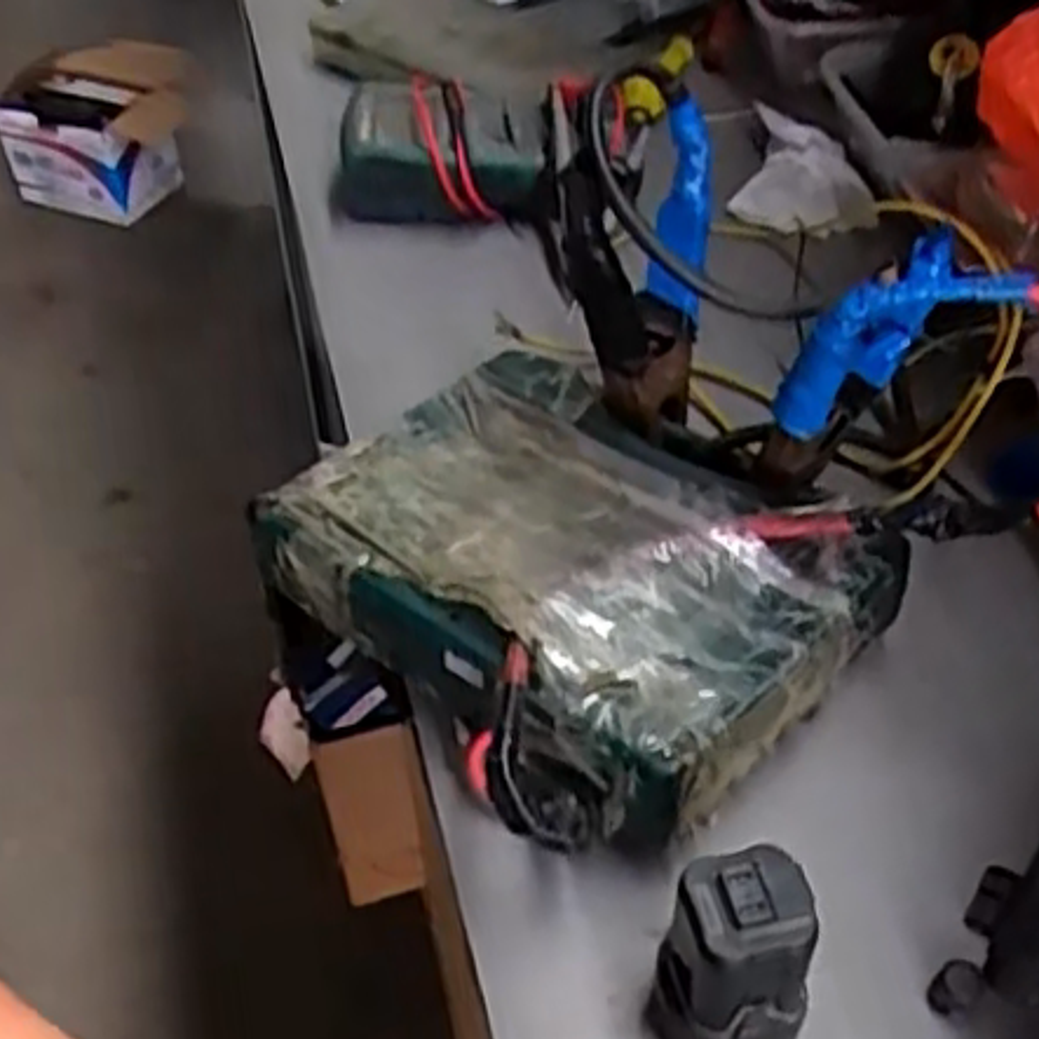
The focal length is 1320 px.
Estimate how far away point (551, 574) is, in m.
0.525
